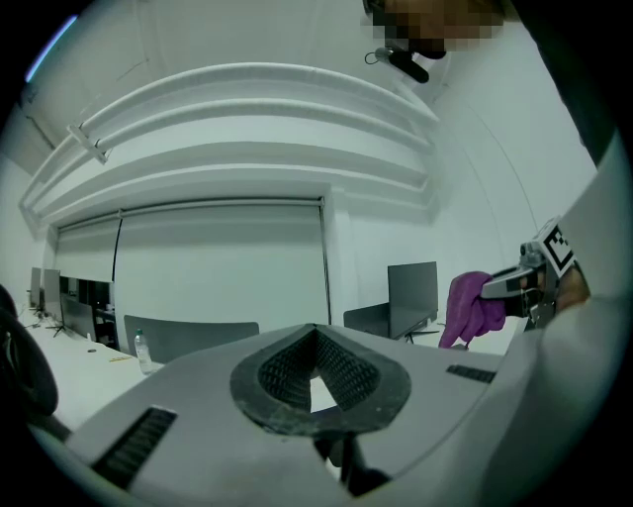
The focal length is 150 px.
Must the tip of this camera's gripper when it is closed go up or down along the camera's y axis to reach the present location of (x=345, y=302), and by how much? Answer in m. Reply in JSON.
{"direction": "down", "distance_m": 0.225}

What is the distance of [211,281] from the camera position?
2.726 feet

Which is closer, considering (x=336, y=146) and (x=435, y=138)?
(x=336, y=146)

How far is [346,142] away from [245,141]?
27.59 inches

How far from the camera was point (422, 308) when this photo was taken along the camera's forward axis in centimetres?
75.1

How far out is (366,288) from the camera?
872mm

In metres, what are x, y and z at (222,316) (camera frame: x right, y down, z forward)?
(-0.591, 0.401, 0.807)

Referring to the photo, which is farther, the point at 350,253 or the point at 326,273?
the point at 326,273

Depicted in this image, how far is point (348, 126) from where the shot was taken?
27.68 inches

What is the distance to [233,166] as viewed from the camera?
2.688ft

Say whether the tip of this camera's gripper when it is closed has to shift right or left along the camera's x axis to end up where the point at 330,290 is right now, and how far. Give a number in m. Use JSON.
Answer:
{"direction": "right", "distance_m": 0.093}

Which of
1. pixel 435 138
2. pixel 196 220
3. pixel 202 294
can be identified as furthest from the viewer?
pixel 435 138

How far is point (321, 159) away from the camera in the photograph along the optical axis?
0.970 meters

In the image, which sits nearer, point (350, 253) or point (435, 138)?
point (350, 253)

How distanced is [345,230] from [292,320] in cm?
66.9

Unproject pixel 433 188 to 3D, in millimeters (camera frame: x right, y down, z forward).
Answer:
(1122, -612, 1139)

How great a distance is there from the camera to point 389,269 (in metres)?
0.628

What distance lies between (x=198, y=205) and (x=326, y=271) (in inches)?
41.07

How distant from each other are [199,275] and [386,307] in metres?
1.178

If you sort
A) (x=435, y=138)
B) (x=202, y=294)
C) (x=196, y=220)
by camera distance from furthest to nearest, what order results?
(x=435, y=138) → (x=196, y=220) → (x=202, y=294)

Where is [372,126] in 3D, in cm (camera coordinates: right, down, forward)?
(33.6, -75.4, 69.8)

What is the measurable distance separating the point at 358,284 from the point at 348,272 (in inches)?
4.06

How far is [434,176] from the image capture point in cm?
111.1

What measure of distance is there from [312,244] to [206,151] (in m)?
0.962

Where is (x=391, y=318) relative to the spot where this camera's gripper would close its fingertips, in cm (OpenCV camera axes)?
(33.1, 24.2, 48.8)

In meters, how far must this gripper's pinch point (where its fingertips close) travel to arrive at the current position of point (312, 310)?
0.913

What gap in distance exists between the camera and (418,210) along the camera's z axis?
117.7 centimetres
